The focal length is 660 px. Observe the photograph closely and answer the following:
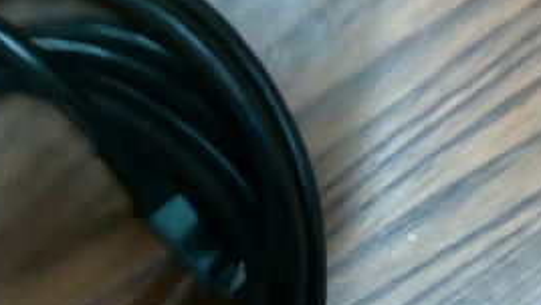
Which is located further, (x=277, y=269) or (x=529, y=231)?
(x=529, y=231)

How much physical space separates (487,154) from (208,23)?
6.3 cm

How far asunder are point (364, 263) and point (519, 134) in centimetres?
4.2

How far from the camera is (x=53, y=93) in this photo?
11.4 centimetres

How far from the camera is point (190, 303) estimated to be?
0.136 m

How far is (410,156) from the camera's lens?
0.448ft

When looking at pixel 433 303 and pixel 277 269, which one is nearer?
pixel 277 269

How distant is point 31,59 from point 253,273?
0.054 m

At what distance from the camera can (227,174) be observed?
0.121 meters

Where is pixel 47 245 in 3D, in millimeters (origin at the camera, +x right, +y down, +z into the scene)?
(-46, 19, 134)

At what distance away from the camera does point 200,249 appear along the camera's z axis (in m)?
0.125

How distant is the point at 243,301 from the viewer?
0.448ft

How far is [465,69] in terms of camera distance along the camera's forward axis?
0.136m

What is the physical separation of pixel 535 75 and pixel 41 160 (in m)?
0.103

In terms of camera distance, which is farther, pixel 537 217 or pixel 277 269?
pixel 537 217

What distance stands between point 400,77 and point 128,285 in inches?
2.79

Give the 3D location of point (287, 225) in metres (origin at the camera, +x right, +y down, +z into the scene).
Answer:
(0.003, 0.013, 0.118)

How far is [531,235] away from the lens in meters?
0.139

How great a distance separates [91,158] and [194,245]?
29mm

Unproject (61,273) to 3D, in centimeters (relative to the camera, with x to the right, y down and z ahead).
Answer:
(-4.3, 2.5, 13.4)

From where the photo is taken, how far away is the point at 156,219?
122mm
